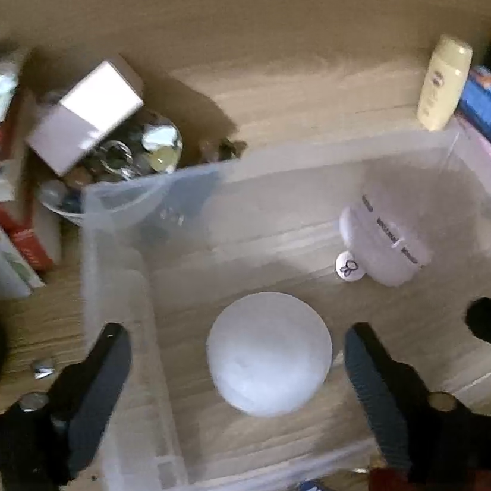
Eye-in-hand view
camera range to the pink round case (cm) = 18.7
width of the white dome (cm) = 6.3
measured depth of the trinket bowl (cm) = 21.5
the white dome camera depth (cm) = 17.0
